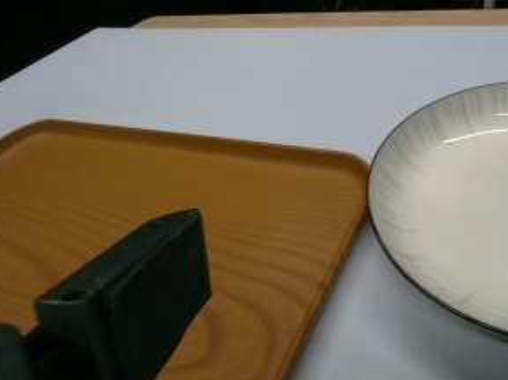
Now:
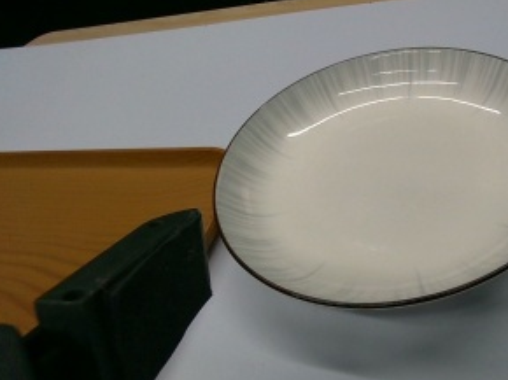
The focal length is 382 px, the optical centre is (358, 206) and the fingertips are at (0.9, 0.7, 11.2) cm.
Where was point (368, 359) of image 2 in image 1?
out of view
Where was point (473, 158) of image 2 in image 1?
out of view
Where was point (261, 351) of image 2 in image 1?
[408, 365]
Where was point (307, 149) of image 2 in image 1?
[442, 167]
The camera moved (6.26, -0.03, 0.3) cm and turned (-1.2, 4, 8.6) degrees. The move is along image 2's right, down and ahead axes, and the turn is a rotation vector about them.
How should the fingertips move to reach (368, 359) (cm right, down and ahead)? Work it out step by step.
Match in image 1: out of view, so can't triangulate
Depth ≈ 15.6 cm
Right of the camera = (x − centre x) × depth / focal length = (368 − 358) × 15.6 / 382 = 0.4 cm
Down from the camera = (y − centre y) × depth / focal length = (359 − 206) × 15.6 / 382 = 6.2 cm
From the fingertips = (right, down, depth) − fingertips = (0.4, 6.2, 15.6) − (0.9, 0.7, 11.2) = (-0.5, 5.5, 4.4) cm
Would closing now pinch that exact spot? no
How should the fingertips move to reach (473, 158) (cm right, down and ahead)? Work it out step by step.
Match in image 1: out of view, so can't triangulate
Depth ≈ 20.6 cm
Right of the camera = (x − centre x) × depth / focal length = (473 − 358) × 20.6 / 382 = 6.2 cm
Down from the camera = (y − centre y) × depth / focal length = (158 − 206) × 20.6 / 382 = -2.6 cm
From the fingertips = (right, down, depth) − fingertips = (6.2, -2.6, 20.6) − (0.9, 0.7, 11.2) = (5.3, -3.3, 9.4) cm
Would closing now pinch that exact spot? no
